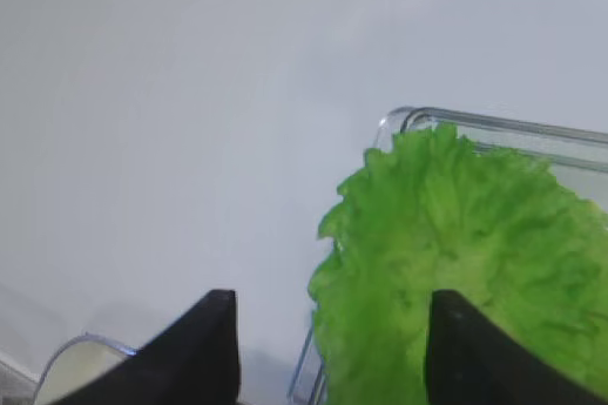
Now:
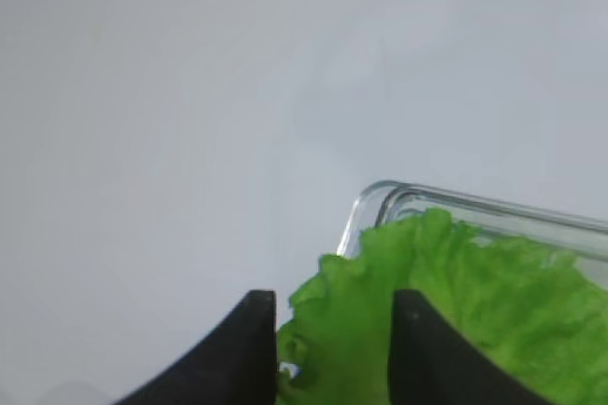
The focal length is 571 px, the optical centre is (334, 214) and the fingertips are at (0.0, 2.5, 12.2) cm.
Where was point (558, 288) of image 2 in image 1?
[536, 188]
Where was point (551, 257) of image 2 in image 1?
[531, 164]
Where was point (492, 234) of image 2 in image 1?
[487, 146]
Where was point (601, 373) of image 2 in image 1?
[568, 253]
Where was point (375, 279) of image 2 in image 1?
[402, 172]
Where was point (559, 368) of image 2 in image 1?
[536, 250]
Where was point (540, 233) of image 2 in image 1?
[524, 143]
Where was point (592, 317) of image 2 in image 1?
[562, 212]
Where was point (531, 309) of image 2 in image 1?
[515, 205]
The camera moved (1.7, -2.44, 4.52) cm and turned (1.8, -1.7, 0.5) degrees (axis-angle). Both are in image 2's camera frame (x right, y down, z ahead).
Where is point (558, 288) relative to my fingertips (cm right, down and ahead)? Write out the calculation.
In image 1: (536, 188)
Lens distortion: small
Without the rotation = (536, 188) rotated by (-1.8, 1.7, -0.5) degrees = (555, 204)
Disparity in y = 204 - 288 = -84 px
Pixels from centre = 204 - 214 = -10 px
Depth = (focal length * move down - pixels from centre * move ahead) / disparity = (571 * (-2.44) - (-10) * 4.52) / (-84) = (-1393.24 - (-45.2)) / (-84) = -1348.04 / (-84) = 16.0 cm
Right of the camera = (x - centre x) * depth / focal length = (558 - 334) * 16.0 / 571 = 6.3 cm
Down from the camera = (y - centre y) * depth / focal length = (288 - 214) * 16.0 / 571 = 2.1 cm
From the fingertips = (right, down, depth) - fingertips = (6.3, 2.1, 16.0) - (0.0, 2.5, 12.2) = (6.3, -0.4, 3.8) cm
Would closing now pinch that exact spot? no
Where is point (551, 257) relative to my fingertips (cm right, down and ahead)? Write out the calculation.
In image 1: (531, 164)
Lens distortion: small
Without the rotation = (531, 164) rotated by (-1.8, 1.7, -0.5) degrees = (549, 180)
Disparity in y = 180 - 257 = -77 px
Pixels from centre = 180 - 214 = -34 px
Depth = (focal length * move down - pixels from centre * move ahead) / disparity = (571 * (-2.44) - (-34) * 4.52) / (-77) = (-1393.24 - (-153.68)) / (-77) = -1239.56 / (-77) = 16.1 cm
Right of the camera = (x - centre x) * depth / focal length = (551 - 334) * 16.1 / 571 = 6.1 cm
Down from the camera = (y - centre y) * depth / focal length = (257 - 214) * 16.1 / 571 = 1.2 cm
From the fingertips = (right, down, depth) - fingertips = (6.1, 1.2, 16.1) - (0.0, 2.5, 12.2) = (6.1, -1.3, 3.9) cm
Would closing now pinch that exact spot? no
